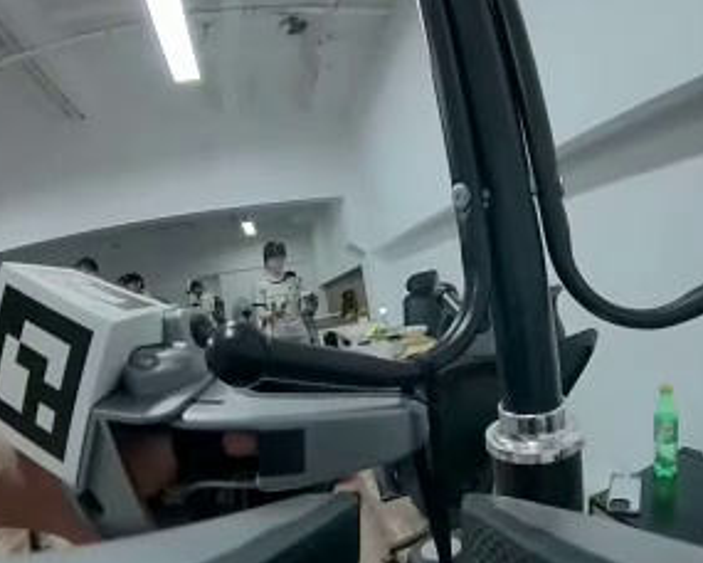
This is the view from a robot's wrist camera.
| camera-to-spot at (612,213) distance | 1104 mm |
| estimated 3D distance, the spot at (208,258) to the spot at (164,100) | 1813 mm |
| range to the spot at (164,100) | 3498 mm |
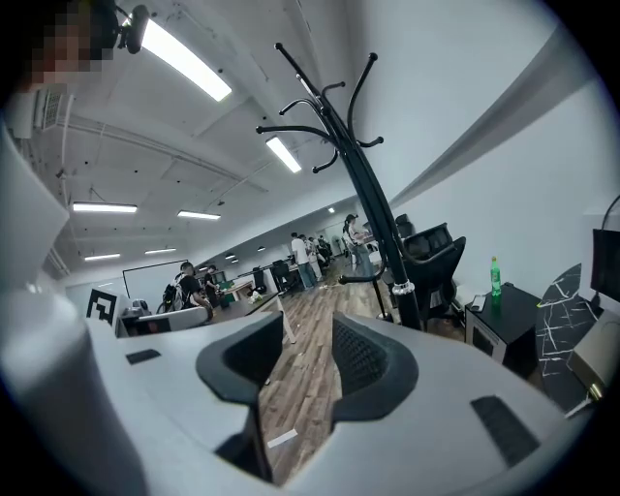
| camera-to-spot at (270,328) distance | 81 mm |
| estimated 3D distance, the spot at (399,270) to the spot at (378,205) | 160 mm |
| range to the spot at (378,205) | 316 mm |
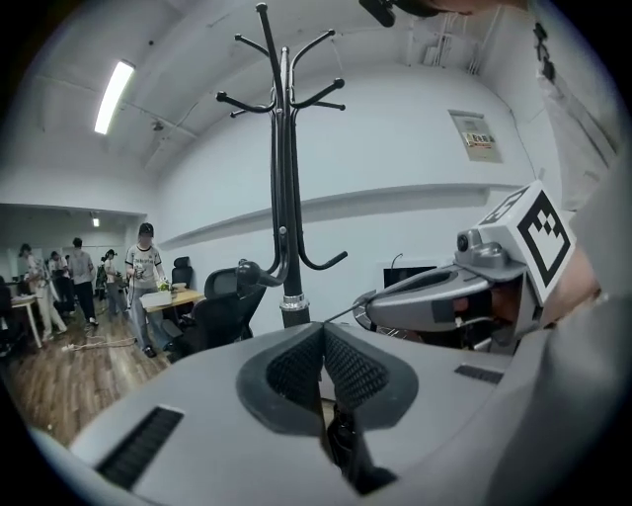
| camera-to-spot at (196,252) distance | 1858 mm |
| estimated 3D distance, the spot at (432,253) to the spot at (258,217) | 1629 mm |
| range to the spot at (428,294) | 99 mm |
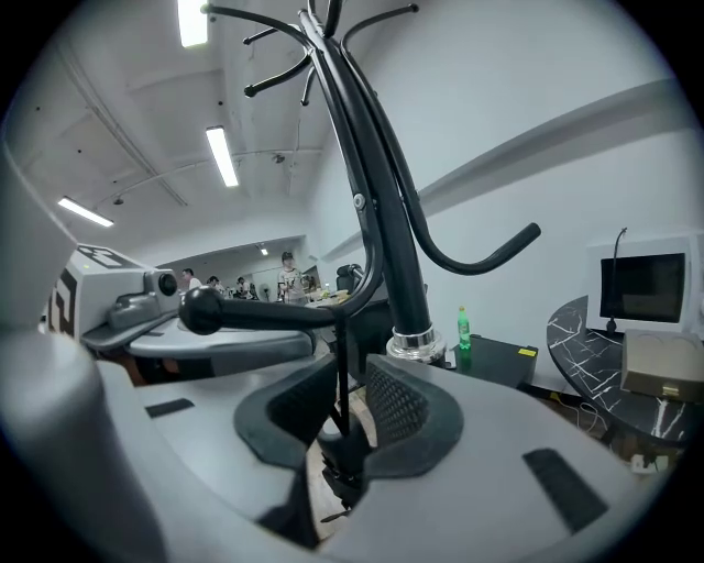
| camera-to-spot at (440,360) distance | 124 mm |
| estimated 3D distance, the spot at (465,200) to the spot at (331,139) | 2077 mm |
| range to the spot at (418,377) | 71 mm |
